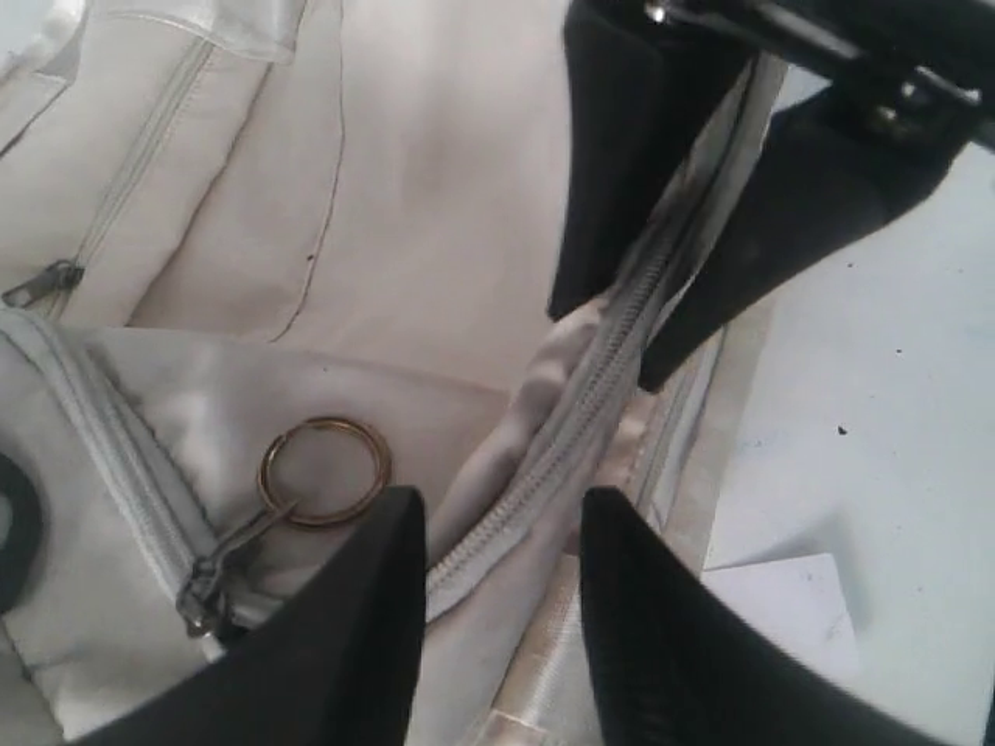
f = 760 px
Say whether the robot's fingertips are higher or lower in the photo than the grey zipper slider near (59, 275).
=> In the photo, the robot's fingertips appear lower than the grey zipper slider near (59, 275).
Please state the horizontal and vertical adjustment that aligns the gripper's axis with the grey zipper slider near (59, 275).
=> Move 7.8 inches left and 0.9 inches down.
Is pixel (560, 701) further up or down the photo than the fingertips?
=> In the photo, pixel (560, 701) appears further down.
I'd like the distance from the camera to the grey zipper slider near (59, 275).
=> 13.7 inches, roughly.
